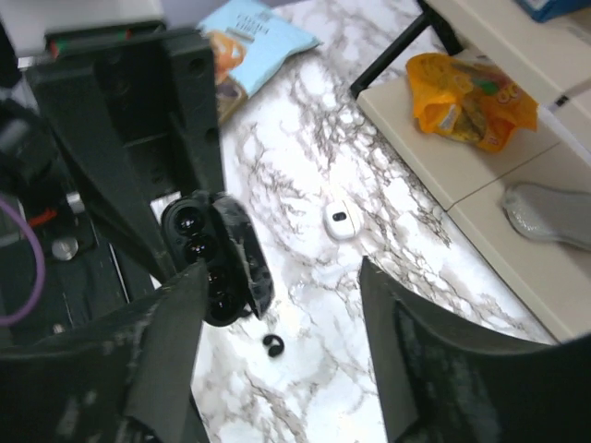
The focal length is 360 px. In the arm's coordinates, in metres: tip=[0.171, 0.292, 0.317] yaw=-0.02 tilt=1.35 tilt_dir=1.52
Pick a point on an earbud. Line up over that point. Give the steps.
Earbud: pixel (275, 350)
Where the gripper would land: (280, 288)
Offset right in the picture ≈ 0.010 m
Offset up in the picture ≈ 0.010 m (measured in the arm's xy plane; from this camera angle, the point appears below the landing spot)
Picture right, in the arm's axes = (cos(yaw), sin(yaw)) = (cos(-0.02), sin(-0.02)) = (1.000, -0.020)
Picture up, in the arm's axes = (-sin(yaw), cos(yaw)) = (0.020, 1.000)
Move = offset right × picture right + offset up × picture up = 0.010 × (1.000, -0.020) + 0.010 × (0.020, 1.000) = (0.010, 0.010) m
New position = tip + move = (0.171, 0.292) + (0.010, 0.010) = (0.181, 0.302) m
Distance to move = √(0.010² + 0.010²) = 0.014 m
Lined up already (within 0.02 m)? 0.014 < 0.02, so yes
